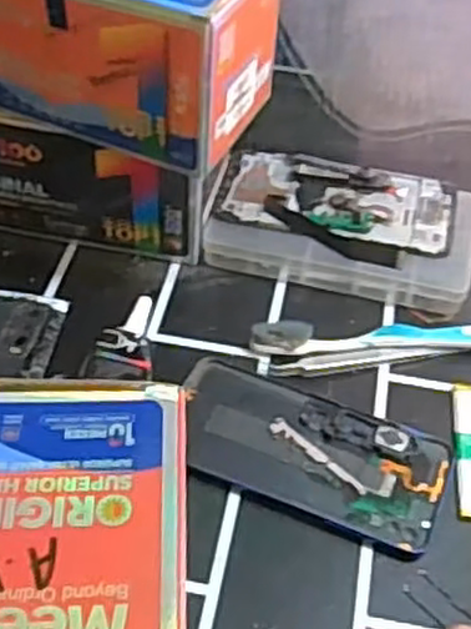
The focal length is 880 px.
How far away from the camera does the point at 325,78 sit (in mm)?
569

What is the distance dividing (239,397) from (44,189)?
0.603 ft

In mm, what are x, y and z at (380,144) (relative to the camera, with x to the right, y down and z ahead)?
(99, -116, 593)

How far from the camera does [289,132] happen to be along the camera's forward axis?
0.616 m

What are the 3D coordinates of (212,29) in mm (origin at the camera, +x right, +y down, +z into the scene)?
(-11, -137, 421)

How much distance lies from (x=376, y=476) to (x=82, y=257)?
241 millimetres

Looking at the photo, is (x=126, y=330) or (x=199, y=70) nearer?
(x=199, y=70)

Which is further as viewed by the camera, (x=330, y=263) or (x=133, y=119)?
(x=330, y=263)

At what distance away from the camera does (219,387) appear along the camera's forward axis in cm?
50.1

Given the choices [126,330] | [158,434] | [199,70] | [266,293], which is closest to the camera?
[158,434]

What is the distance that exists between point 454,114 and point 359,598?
0.316 m

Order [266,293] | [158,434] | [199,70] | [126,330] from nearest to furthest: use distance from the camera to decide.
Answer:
[158,434]
[199,70]
[126,330]
[266,293]

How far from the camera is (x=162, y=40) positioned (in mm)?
435

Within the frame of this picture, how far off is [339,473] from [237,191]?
212 millimetres

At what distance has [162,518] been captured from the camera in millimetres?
244

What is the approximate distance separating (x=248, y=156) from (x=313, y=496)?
0.258m

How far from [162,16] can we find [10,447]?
0.252 meters

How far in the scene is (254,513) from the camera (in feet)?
1.476

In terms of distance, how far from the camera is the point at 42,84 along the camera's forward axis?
0.482 m

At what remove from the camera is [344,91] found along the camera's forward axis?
573 millimetres

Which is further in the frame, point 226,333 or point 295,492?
point 226,333

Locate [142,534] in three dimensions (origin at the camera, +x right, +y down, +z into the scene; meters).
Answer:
(-0.025, 0.060, 0.241)

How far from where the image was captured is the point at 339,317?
543mm
